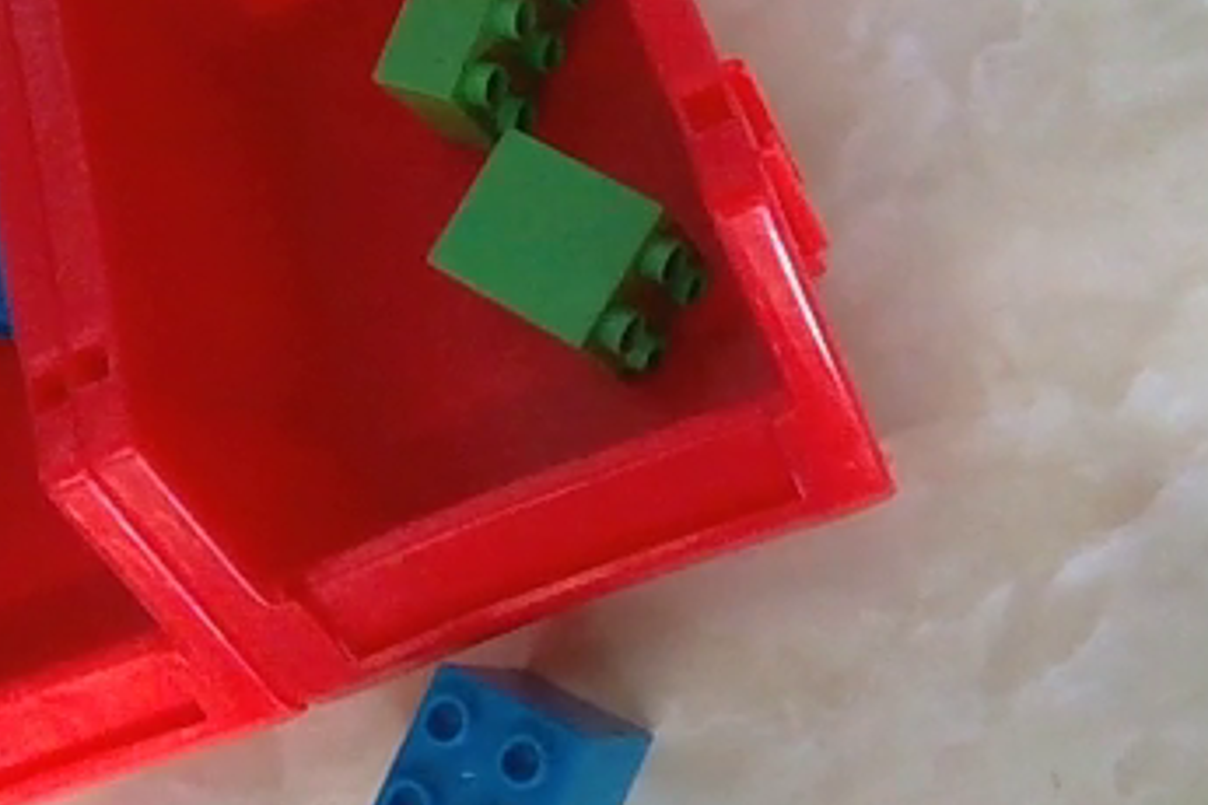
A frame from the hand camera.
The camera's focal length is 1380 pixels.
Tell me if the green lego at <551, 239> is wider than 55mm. no
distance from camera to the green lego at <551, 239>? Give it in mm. That's 265mm.
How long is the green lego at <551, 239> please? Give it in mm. It comes to about 47mm.
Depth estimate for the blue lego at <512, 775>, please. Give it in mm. It's 237mm away.
